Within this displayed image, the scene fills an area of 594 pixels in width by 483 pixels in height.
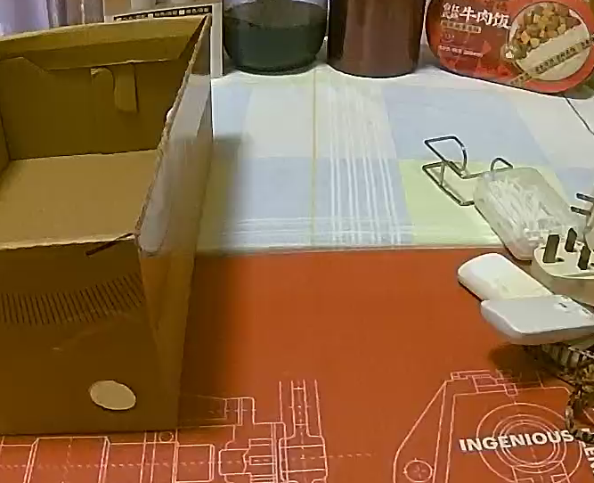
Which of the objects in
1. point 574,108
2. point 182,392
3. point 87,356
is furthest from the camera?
point 574,108

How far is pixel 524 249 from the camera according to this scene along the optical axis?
47.9 centimetres

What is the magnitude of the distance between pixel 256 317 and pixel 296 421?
92 mm

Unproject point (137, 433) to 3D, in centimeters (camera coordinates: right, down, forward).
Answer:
(-9.3, 10.4, 36.0)

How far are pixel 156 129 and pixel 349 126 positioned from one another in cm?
19.1

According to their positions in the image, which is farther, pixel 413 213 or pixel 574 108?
pixel 574 108

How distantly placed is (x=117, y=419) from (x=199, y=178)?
0.215 metres

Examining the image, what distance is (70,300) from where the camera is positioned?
11.91 inches

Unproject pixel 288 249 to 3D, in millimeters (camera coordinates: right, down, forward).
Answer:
(-7, 6, 500)

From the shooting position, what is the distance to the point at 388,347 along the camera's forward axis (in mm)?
412

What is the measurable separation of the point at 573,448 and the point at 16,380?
31.2cm

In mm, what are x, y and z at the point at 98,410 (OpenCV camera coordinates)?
(-111, 87, 346)

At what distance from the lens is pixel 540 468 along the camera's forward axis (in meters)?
0.330

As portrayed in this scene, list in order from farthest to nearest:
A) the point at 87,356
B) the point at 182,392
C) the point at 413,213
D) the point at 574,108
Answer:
the point at 574,108 → the point at 413,213 → the point at 182,392 → the point at 87,356

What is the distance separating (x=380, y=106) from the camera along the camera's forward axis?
2.314ft

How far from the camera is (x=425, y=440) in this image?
1.150 ft

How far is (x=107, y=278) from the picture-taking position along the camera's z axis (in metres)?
0.297

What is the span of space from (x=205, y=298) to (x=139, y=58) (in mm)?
247

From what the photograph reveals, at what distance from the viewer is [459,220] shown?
1.738 ft

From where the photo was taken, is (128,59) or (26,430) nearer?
(26,430)

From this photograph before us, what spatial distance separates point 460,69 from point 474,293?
1.366 ft

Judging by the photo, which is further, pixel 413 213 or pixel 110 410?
pixel 413 213

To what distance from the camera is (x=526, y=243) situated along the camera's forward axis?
1.567ft
